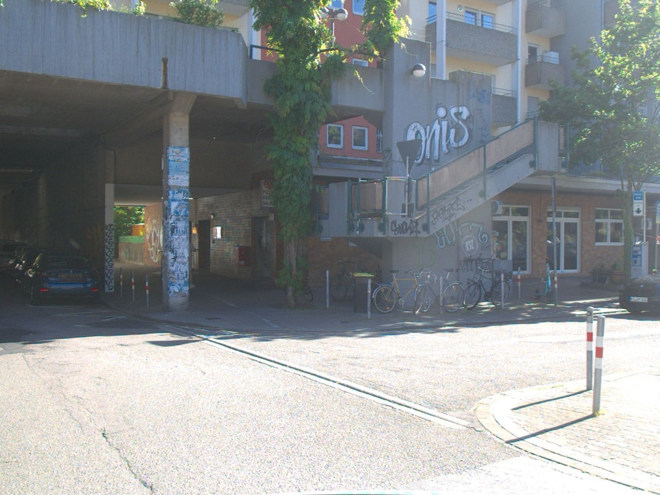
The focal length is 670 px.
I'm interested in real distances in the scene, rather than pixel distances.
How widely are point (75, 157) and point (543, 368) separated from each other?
76.5 feet

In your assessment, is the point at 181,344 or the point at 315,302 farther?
the point at 315,302

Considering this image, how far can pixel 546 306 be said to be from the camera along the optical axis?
57.7 feet

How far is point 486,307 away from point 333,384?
10.2 meters

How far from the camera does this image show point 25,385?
829cm

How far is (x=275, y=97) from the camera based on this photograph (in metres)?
17.2

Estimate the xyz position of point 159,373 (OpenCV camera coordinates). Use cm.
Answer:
(-229, 161, 902)

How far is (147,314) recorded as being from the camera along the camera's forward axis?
1686cm

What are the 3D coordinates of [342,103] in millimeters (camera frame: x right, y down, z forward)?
(313, -3502, 16992)

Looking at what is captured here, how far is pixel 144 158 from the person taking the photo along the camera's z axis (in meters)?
23.3

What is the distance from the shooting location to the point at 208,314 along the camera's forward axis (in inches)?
636

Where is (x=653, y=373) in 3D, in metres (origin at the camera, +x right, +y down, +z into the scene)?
(4.08, 1.51, 8.28)

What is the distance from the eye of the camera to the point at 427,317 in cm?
1549

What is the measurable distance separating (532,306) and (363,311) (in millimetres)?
4748

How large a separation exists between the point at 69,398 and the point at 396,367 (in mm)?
4070

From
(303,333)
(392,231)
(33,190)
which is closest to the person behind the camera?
(303,333)

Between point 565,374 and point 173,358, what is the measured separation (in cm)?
564

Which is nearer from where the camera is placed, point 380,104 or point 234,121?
point 380,104

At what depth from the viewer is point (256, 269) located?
2541cm

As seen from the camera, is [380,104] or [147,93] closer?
[147,93]

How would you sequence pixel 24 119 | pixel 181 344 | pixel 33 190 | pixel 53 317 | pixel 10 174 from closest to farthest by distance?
pixel 181 344 → pixel 53 317 → pixel 24 119 → pixel 10 174 → pixel 33 190

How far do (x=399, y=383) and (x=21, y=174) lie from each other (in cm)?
3363

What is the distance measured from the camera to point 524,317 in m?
15.9
